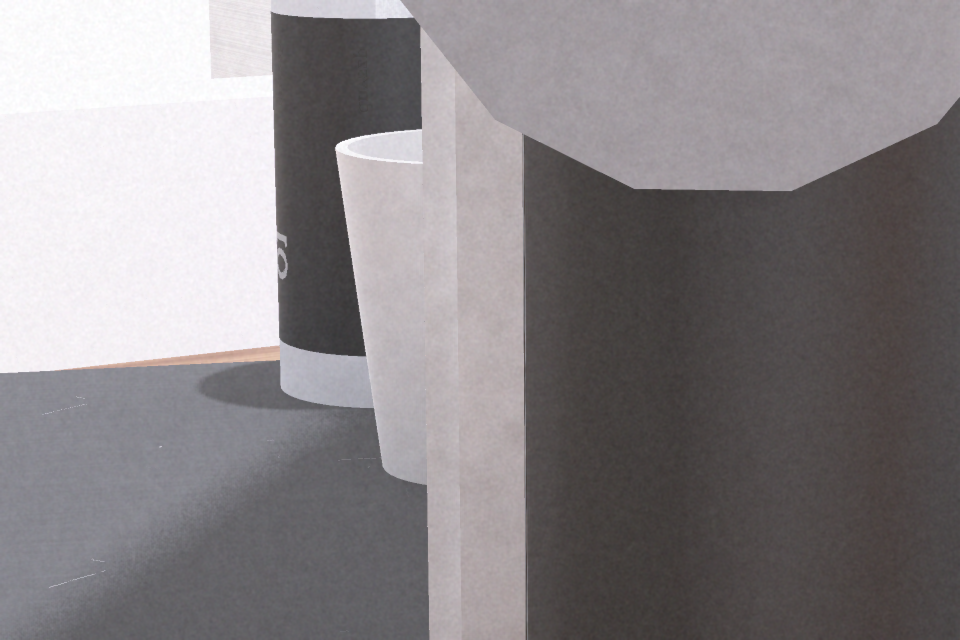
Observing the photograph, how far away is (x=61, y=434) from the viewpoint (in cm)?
71.5

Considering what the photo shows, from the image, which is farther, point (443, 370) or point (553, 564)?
point (443, 370)

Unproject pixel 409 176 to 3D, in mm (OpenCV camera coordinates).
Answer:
(-17, -35, 633)

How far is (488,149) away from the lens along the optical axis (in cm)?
45.1

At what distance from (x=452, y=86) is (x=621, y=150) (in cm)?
16.7

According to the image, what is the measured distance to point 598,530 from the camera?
12.50 inches

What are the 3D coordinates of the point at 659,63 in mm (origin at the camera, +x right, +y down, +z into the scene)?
(20, -28, 287)

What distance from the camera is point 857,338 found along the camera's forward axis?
1.002ft

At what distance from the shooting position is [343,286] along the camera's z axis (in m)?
0.74

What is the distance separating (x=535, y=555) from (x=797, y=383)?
46 mm

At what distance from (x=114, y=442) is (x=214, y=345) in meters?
2.09

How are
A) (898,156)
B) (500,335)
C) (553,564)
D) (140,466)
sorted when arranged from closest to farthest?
(898,156), (553,564), (500,335), (140,466)

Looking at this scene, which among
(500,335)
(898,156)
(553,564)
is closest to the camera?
(898,156)

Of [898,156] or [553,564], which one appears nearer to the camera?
[898,156]

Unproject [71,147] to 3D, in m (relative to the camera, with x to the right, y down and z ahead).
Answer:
(-0.419, -0.177, 2.673)

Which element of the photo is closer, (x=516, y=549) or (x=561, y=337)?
(x=561, y=337)

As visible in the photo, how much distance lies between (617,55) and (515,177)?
0.535 ft

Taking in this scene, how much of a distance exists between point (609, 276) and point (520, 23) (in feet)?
0.12

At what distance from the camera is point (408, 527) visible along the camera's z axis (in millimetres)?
622

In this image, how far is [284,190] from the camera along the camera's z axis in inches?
29.36

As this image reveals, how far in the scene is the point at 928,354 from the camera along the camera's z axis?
31.1 cm

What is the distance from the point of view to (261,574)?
0.58 metres

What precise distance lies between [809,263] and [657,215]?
0.02 metres
